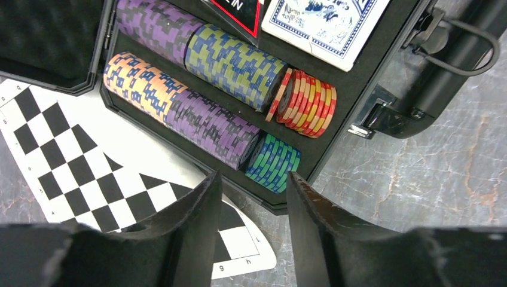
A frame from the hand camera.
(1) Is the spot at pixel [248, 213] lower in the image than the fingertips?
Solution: Yes.
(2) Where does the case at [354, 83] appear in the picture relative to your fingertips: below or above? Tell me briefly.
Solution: In the picture, the case at [354, 83] is above the fingertips.
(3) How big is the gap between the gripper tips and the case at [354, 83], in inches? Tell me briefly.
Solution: Distance from the claw tips to the case at [354, 83] is estimated at 3.5 inches.
